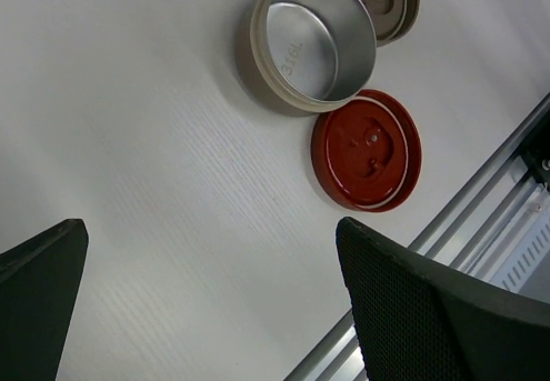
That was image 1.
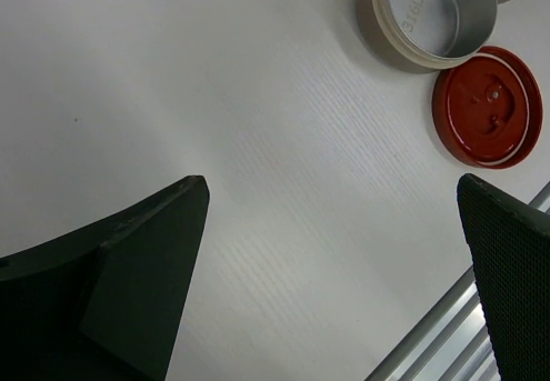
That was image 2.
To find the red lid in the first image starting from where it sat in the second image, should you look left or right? left
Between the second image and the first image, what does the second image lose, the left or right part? right
